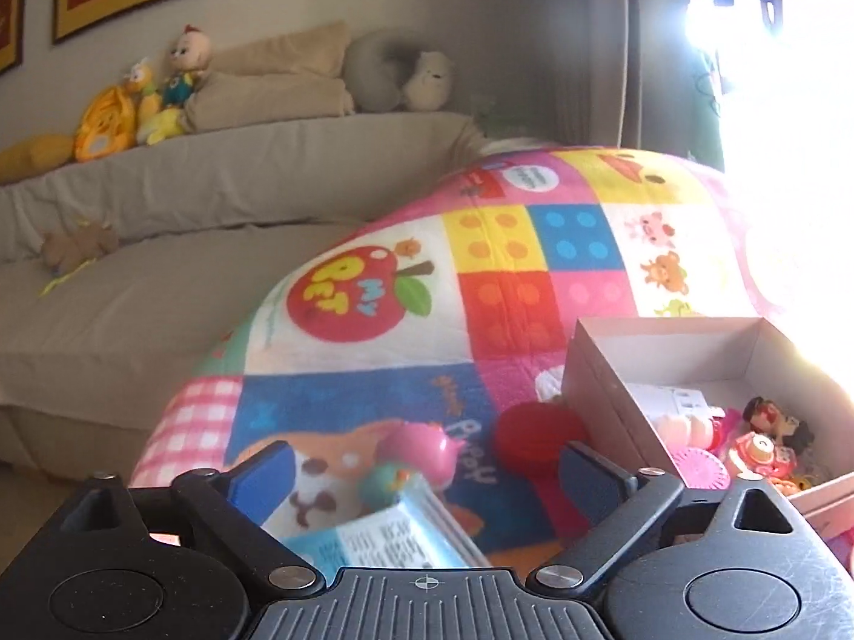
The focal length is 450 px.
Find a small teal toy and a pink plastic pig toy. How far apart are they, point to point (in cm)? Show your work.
Small teal toy: pixel (384, 481), depth ≈ 24.2 cm
Pink plastic pig toy: pixel (424, 448), depth ≈ 25.8 cm
Offset across the image ≈ 2.7 cm
Depth offset = 25.8 − 24.2 = 1.6 cm
Straight-line distance = √(offset across the image² + depth offset²) = √(2.7² + 1.6²) = 3.1 cm
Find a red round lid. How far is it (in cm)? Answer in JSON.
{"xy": [532, 432], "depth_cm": 29.4}
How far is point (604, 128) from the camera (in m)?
0.787
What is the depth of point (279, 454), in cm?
12.6
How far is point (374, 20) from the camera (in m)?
1.100
